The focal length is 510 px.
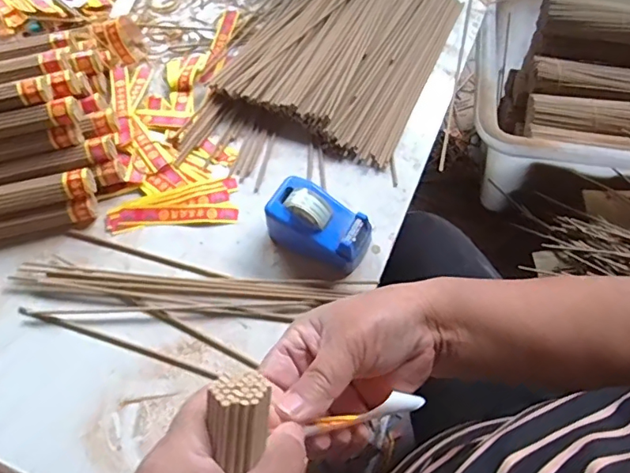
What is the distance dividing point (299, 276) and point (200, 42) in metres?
0.351

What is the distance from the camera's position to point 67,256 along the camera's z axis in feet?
1.746

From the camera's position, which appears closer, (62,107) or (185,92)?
(62,107)

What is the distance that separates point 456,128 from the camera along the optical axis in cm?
108.4

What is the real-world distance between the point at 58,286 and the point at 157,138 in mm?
180

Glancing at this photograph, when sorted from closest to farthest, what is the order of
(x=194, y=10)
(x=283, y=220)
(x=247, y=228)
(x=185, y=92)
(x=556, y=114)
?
(x=283, y=220), (x=247, y=228), (x=185, y=92), (x=194, y=10), (x=556, y=114)

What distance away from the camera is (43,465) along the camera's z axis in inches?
18.00

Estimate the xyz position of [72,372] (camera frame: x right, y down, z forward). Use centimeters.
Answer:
(-20.7, 11.4, 48.9)

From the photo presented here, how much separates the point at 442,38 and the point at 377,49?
0.104 metres

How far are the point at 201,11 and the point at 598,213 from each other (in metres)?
0.643

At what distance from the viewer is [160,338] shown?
494 millimetres

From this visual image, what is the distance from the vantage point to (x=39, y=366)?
0.493 m

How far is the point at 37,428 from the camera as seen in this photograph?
471mm

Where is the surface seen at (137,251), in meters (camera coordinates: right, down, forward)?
(-0.172, 0.012, 0.534)

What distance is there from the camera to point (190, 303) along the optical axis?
507 mm

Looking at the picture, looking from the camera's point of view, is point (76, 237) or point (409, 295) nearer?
point (409, 295)

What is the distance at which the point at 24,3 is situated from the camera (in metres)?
0.674

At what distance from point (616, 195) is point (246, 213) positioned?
0.567 metres

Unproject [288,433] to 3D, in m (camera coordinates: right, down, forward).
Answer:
(-0.010, 0.089, 0.250)

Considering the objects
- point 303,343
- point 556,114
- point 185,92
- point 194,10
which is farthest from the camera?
point 556,114

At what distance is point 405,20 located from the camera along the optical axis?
24.94 inches

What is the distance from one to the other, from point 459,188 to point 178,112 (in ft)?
2.044

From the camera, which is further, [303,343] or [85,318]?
[85,318]
